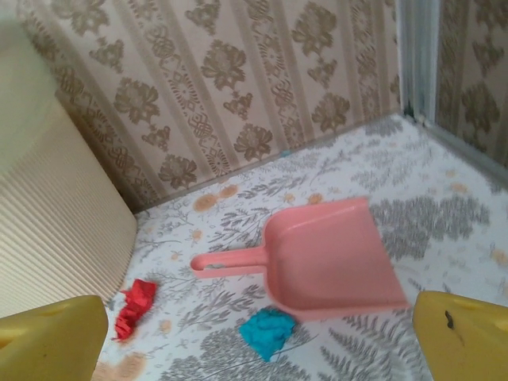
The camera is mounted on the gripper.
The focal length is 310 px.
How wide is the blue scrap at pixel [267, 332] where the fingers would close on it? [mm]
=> Probably around 43 millimeters.
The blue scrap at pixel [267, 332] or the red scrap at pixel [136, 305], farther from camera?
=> That's the red scrap.
